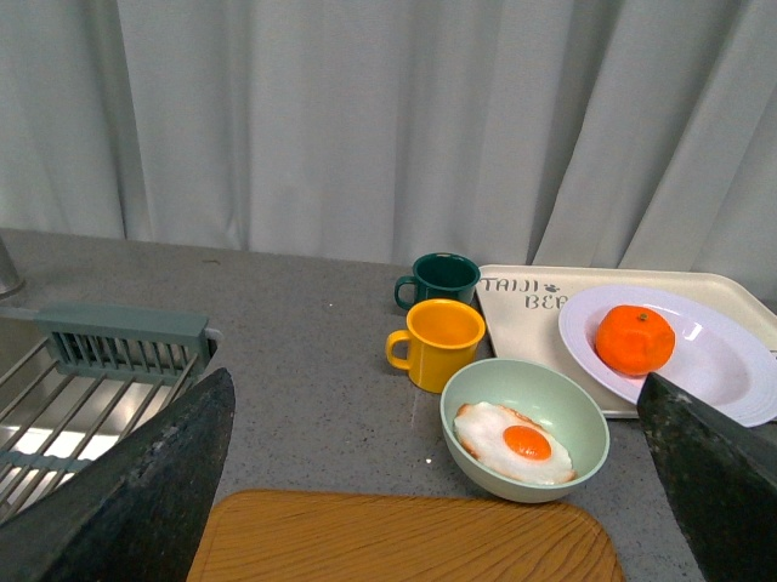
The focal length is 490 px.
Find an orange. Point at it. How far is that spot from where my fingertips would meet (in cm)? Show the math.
Where the fingertips would meet: at (436, 386), depth ~ 10.2 cm
Orange: at (635, 338), depth ~ 49.3 cm
Ahead = object depth - fingertip depth = 49.3 - 10.2 = 39.1 cm
Right of the fingertips ~ 24.3 cm
Down from the fingertips ~ 2.3 cm
Straight-line distance = sqrt(ahead**2 + right**2 + down**2) = sqrt(39.1**2 + 24.3**2 + 2.3**2) = 46.1 cm
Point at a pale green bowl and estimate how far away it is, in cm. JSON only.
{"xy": [527, 387], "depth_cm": 44.3}
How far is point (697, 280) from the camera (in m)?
0.680
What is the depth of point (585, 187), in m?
0.605
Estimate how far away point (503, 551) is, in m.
0.337
